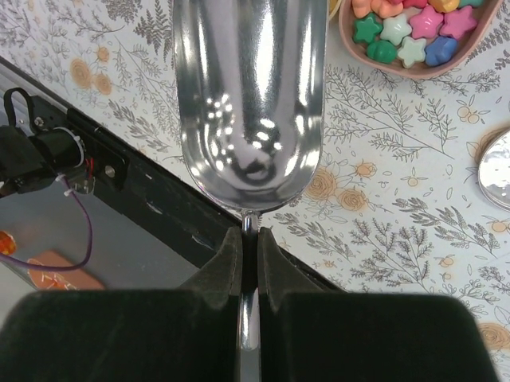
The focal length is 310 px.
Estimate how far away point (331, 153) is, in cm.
33.5
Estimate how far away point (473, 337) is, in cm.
3.2
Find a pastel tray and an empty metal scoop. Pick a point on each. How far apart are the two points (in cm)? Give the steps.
Pastel tray: at (414, 72), depth ≈ 25.1 cm
Empty metal scoop: at (249, 95), depth ≈ 11.1 cm
Difference across the image ≈ 14.6 cm
Depth difference = 25.1 - 11.1 = 14.0 cm
Straight-line distance = √(difference across the image² + depth difference²) = √(14.6² + 14.0²) = 20.2 cm
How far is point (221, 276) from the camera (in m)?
0.086
